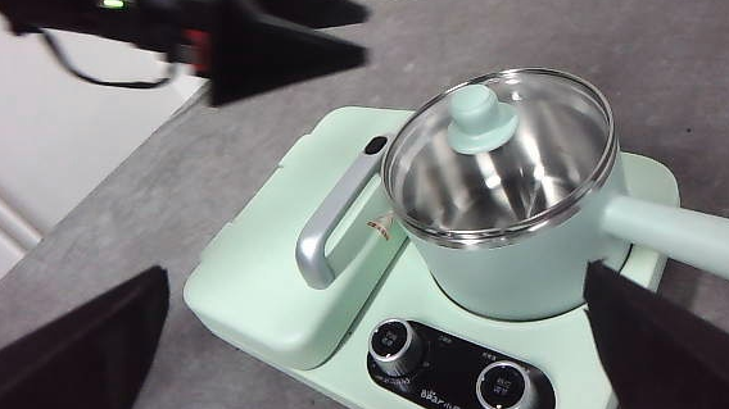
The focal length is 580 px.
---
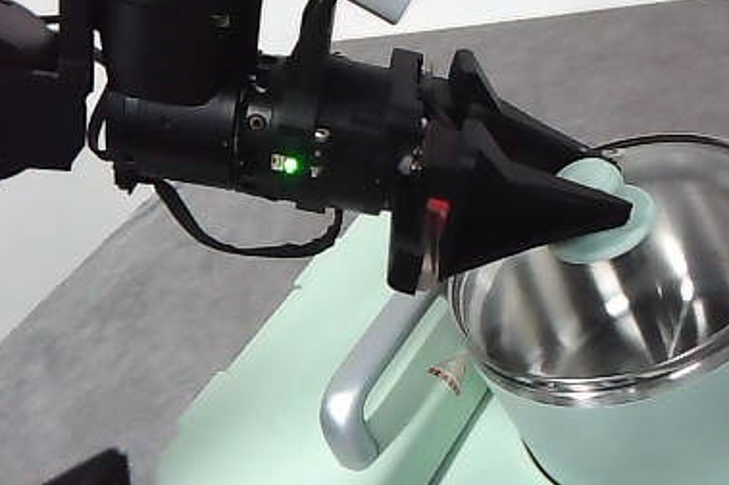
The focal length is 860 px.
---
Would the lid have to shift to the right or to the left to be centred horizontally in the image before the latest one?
left
